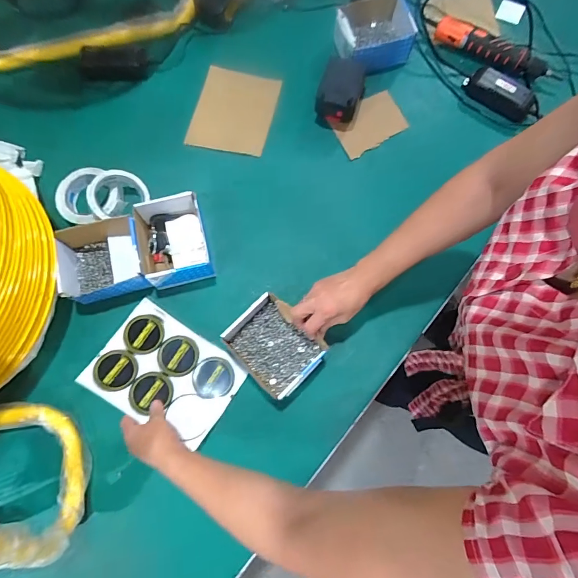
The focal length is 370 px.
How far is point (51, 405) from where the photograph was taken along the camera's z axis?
589 millimetres

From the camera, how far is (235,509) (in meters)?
0.39

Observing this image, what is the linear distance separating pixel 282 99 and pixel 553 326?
0.67m

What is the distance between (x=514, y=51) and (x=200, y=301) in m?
0.75

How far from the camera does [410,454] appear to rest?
127.2 cm

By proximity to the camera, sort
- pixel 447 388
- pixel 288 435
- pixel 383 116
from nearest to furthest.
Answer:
pixel 447 388 < pixel 288 435 < pixel 383 116

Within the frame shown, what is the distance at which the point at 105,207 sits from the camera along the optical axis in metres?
0.65

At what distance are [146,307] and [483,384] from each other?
1.740ft

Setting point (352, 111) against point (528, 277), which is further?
point (352, 111)

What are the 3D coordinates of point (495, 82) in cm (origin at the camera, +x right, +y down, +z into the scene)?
(38.9, -38.9, 70.1)

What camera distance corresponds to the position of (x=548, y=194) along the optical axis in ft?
0.95

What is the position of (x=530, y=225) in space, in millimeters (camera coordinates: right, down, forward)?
(199, -52, 308)

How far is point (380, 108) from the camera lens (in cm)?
77.7

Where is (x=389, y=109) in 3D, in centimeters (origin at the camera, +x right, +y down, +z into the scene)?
(21.2, -37.8, 78.5)

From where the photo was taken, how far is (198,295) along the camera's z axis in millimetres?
648

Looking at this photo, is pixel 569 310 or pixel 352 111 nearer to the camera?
pixel 569 310

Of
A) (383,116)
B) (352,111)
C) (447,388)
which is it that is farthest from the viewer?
(383,116)

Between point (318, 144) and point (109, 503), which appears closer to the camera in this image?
point (109, 503)

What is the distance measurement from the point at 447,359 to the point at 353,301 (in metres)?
0.17

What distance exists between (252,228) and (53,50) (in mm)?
526

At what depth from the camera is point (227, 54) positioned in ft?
2.52

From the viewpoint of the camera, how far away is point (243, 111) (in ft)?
2.45

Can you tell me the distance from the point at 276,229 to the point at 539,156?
43.3 cm
